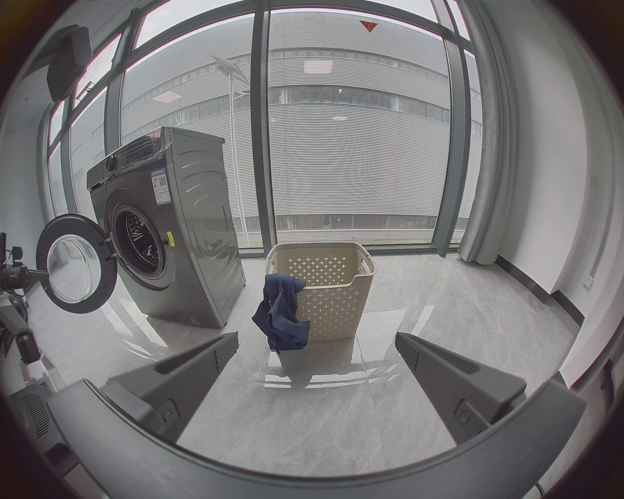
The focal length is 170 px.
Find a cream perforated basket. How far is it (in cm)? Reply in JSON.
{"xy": [336, 273], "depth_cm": 77.4}
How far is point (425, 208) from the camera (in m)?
1.25
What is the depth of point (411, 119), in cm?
93.0
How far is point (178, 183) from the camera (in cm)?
42.1
